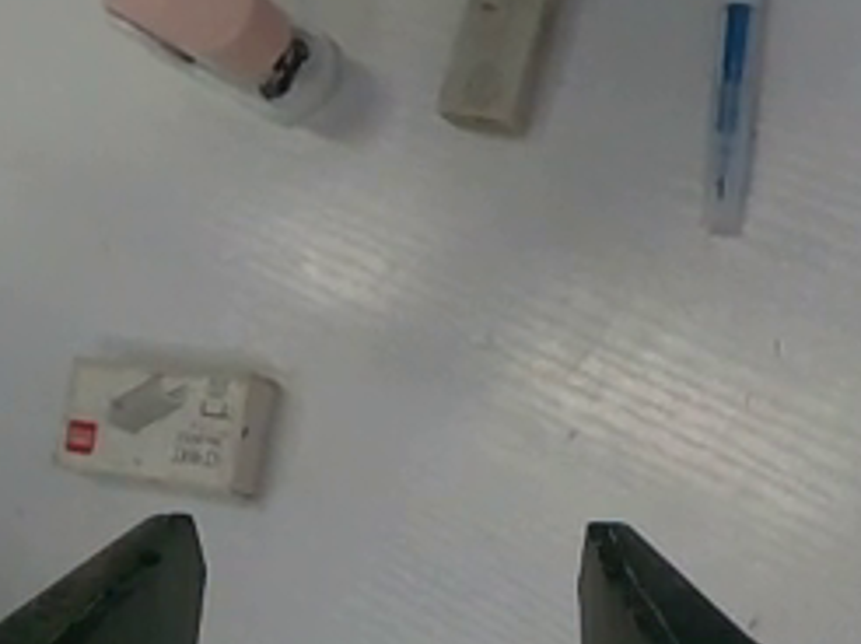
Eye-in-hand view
Question: How wide does the white eraser near (183, 428) measure? Tell me briefly.
Answer: Close to 29 mm.

Question: Looking at this photo, what's the depth of the white eraser near (183, 428)? Tell me briefly.
Answer: Somewhere near 347 mm.

